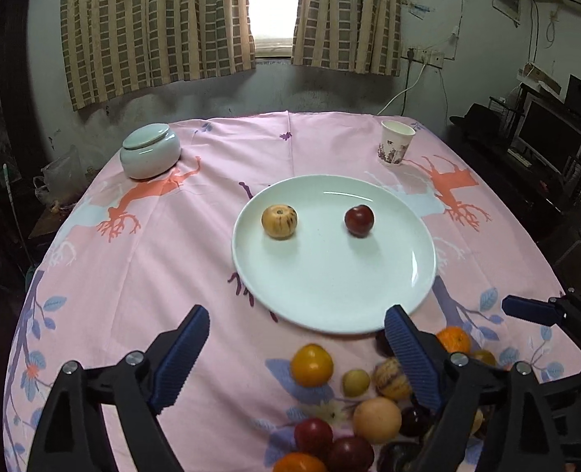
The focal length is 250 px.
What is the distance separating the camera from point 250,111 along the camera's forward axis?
1.07 m

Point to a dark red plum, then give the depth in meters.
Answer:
[359, 221], 0.318 meters

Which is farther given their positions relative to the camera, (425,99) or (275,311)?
(425,99)

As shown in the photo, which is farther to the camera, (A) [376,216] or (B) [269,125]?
(B) [269,125]

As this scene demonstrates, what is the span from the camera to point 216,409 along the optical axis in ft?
0.62

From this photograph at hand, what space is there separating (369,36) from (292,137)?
0.62 meters

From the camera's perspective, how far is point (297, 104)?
1.06 m

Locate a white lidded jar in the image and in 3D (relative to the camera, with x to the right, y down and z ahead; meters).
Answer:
(150, 151), at (-0.274, -0.165, 0.421)

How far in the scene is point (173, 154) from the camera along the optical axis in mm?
467

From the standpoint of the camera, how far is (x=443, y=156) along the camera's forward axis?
1.640ft

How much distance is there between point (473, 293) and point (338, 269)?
192 mm

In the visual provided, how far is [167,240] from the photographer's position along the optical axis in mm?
335

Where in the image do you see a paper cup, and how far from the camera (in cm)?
(395,147), 44.4 cm

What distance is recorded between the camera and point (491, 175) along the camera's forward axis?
2.764 feet

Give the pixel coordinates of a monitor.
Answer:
(551, 138)

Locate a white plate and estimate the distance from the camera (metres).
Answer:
(329,298), 0.272 metres

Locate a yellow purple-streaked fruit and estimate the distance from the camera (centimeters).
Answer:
(280, 221), 31.1 centimeters

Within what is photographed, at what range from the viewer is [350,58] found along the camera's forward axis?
78.0cm

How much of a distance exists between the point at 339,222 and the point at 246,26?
3.094 ft

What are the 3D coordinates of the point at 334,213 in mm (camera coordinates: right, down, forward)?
(65, -34, 368)

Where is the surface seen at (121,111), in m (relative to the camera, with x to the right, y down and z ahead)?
(-0.828, -0.607, 0.923)

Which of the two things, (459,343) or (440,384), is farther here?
(459,343)

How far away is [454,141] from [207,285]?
1.44 m
